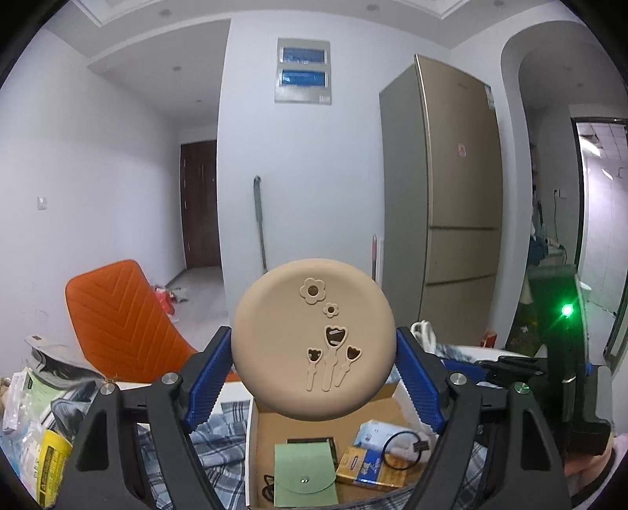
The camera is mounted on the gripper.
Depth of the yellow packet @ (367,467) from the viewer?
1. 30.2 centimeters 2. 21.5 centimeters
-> 2.
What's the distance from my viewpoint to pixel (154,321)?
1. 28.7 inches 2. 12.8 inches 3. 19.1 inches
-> 1.
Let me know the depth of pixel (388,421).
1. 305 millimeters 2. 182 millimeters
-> 1.
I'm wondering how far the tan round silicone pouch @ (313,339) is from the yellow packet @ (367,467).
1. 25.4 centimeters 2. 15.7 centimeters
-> 1.
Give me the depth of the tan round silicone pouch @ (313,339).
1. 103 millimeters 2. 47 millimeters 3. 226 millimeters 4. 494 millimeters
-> 1.
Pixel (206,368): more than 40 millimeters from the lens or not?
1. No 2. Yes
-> 2.
